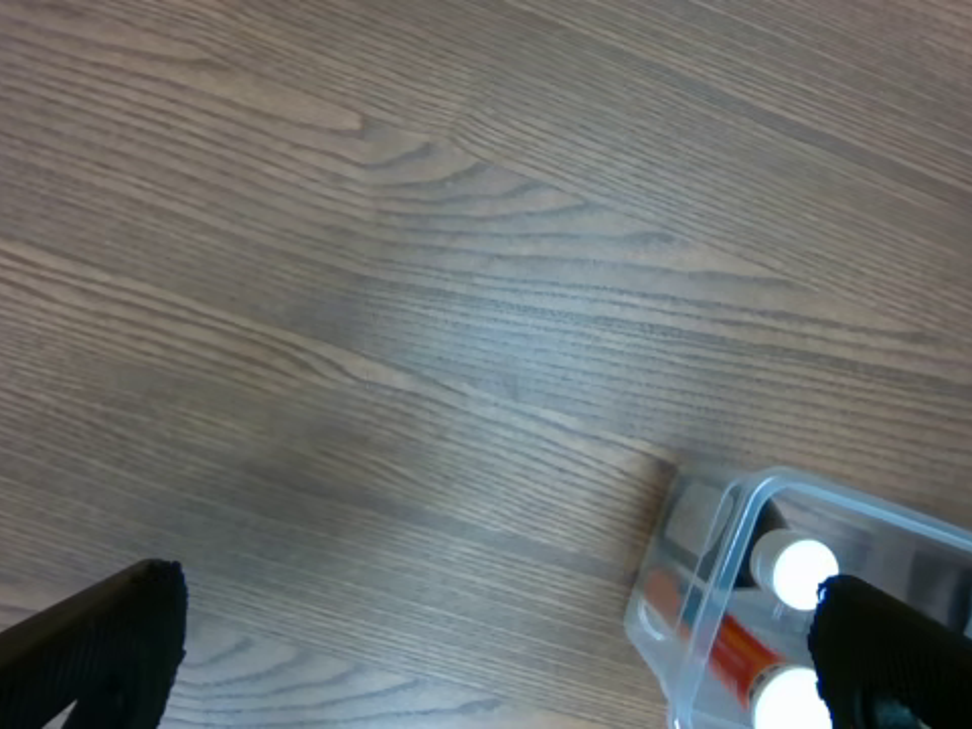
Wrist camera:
How far to go forward till I'm level with the container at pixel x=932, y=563? Give it in m. A rough figure will do. Format: JSON
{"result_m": 0.24}
Please report the distance between the lens and the white cap at pixel x=792, y=559. Give it in m. A rough figure will do. Format: JSON
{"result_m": 0.27}
teleop check: sideways distance from claw to the white cap at pixel x=792, y=559? Give it in m. A rough figure will do. Format: JSON Positive means right.
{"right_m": 0.12}
What lateral offset separates the container from the gripper's fingertips? Give it in m. A rough figure will do. Format: JSON Count right as positive.
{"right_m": 0.28}
